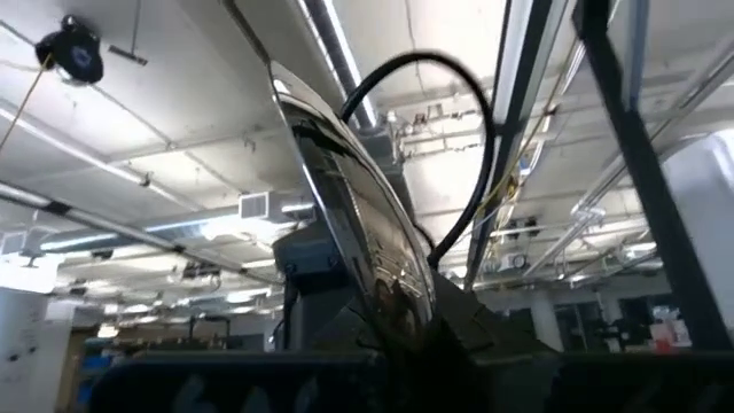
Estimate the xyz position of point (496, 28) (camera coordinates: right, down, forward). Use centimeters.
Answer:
(65.5, -94.8, 192.4)

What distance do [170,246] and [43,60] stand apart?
2.204 meters

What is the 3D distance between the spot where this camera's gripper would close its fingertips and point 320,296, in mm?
114

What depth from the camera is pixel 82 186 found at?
3004 mm

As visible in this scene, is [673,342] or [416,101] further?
[673,342]

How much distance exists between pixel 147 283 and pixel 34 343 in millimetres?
1357

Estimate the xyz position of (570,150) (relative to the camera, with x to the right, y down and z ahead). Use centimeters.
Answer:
(174.7, -51.6, 322.2)

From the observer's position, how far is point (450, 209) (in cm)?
394.1

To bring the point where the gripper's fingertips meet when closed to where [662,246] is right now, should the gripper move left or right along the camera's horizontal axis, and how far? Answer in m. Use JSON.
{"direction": "right", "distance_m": 0.415}

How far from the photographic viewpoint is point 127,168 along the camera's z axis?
2.857m

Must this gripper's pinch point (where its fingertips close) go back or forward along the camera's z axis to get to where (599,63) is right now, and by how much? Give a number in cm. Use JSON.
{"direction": "forward", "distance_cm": 52.1}

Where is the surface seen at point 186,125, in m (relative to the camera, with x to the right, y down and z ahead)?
(-1.248, -0.572, 2.505)

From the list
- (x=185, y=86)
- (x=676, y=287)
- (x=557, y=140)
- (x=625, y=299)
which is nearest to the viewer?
(x=676, y=287)

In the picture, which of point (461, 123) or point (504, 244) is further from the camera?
point (504, 244)

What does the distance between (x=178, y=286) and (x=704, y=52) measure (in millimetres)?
5602

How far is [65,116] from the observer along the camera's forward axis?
7.598ft

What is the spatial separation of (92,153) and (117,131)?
1.195 feet

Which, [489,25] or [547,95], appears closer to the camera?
[489,25]

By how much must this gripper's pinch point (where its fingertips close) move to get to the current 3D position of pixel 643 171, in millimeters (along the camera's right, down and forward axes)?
(410, -78, 455)

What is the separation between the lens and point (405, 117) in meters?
2.676

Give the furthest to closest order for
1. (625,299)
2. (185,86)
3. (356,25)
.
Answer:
1. (625,299)
2. (185,86)
3. (356,25)

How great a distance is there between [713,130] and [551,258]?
2027 mm

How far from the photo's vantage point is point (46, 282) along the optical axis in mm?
4266

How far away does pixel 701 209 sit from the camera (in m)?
3.232

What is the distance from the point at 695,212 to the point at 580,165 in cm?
105.1

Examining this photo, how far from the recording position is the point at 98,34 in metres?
1.836

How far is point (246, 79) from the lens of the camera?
218.1cm
